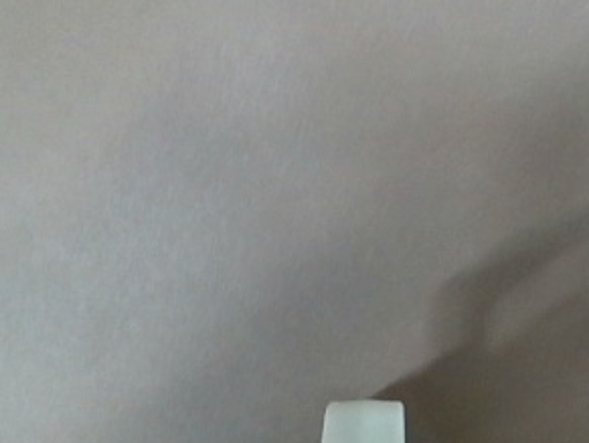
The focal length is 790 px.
Operator: How far off is the spot at pixel 233,233 from whoever took this picture? Round it.
Robot: 9 in
Operator: Along the viewing direction, how far away is the spot at pixel 310,211? Round it.
Robot: 9 in
Operator: Looking at this photo, what's the depth of the spot at pixel 573,282? Round it.
Robot: 8 in
Operator: The spot at pixel 557,314: more than 20 in from the lens or not?
Robot: no
